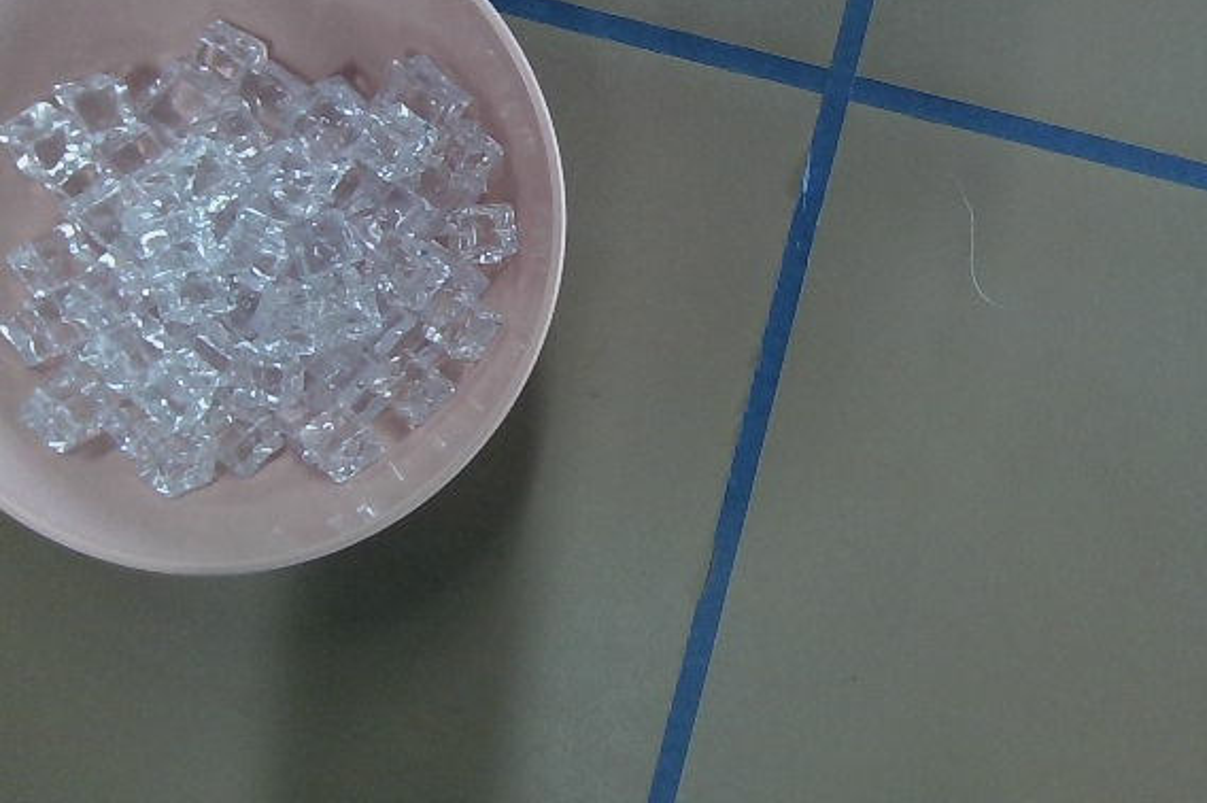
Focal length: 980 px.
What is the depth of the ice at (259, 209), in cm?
34.2
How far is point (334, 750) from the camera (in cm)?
37.1
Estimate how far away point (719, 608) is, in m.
0.38
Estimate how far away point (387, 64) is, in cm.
34.3
